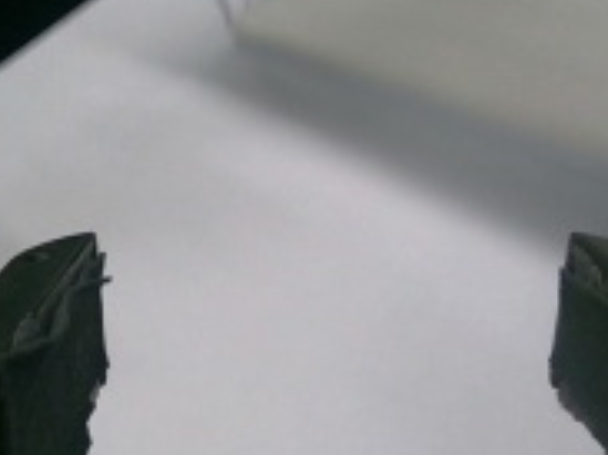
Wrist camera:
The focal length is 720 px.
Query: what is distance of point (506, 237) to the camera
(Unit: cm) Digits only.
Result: 28.6
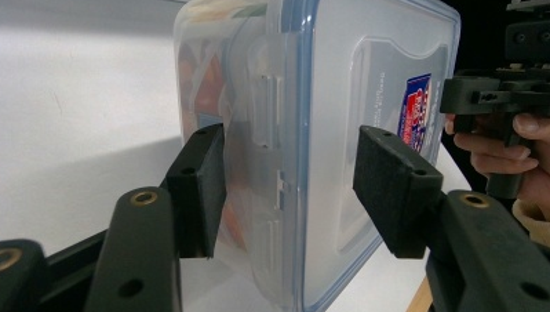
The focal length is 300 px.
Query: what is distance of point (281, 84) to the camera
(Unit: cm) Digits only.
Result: 9.1
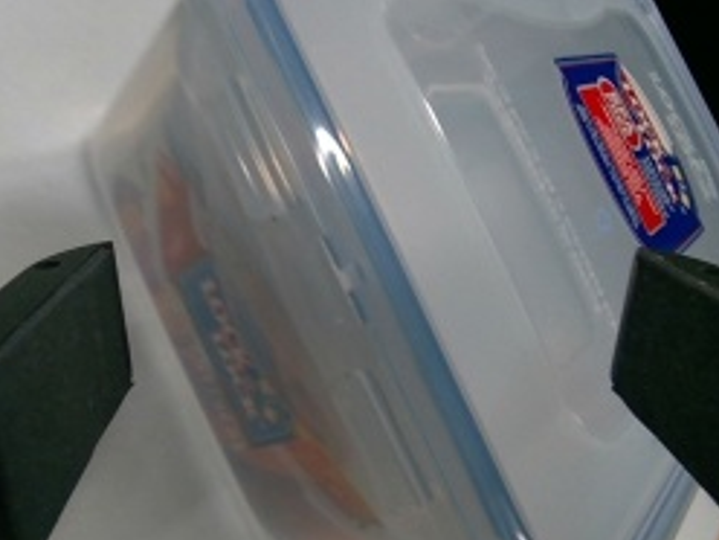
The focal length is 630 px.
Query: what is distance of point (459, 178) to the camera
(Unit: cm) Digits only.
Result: 10.3
